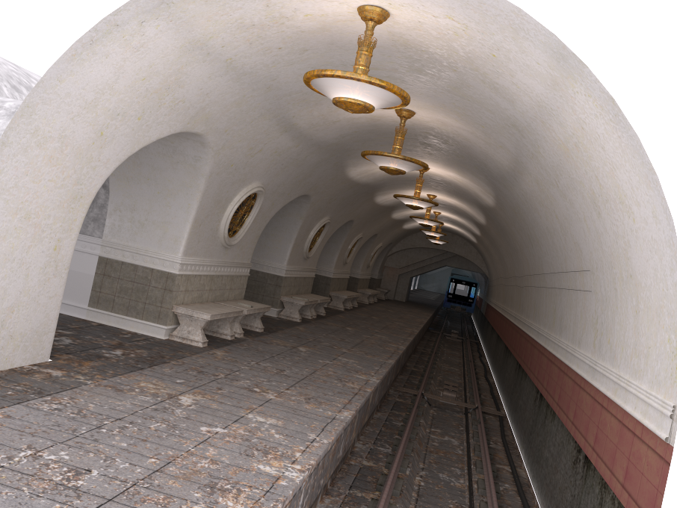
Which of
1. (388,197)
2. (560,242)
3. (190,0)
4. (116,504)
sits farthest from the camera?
(388,197)

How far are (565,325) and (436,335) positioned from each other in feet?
72.8

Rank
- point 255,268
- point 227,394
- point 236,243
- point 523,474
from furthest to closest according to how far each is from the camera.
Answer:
point 255,268 > point 236,243 > point 523,474 > point 227,394

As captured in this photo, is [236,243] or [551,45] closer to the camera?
[551,45]

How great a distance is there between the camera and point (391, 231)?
92.8 feet

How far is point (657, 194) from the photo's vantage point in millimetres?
4612

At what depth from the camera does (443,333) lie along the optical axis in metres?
32.4

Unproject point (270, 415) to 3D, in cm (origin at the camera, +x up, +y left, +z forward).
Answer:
(-165, 70, 674)

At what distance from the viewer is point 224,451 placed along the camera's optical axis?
5.35 meters

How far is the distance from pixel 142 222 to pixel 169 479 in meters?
5.93

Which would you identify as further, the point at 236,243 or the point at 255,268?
the point at 255,268

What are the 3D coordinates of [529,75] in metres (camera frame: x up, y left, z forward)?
(1.55, -1.66, 5.75)

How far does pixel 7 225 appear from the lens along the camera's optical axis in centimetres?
591

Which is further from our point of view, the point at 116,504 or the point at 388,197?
the point at 388,197

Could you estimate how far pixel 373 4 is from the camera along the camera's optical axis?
593 centimetres

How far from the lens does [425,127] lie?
10449 millimetres

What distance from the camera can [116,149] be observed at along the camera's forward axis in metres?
6.95

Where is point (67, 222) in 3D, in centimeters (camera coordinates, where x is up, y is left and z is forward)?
(32, 277, 677)

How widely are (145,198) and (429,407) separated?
7931mm

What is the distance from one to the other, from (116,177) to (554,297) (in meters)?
7.04

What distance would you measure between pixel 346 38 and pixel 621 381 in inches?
169

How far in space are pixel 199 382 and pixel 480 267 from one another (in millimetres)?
26869

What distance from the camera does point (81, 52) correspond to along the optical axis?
5.48 metres
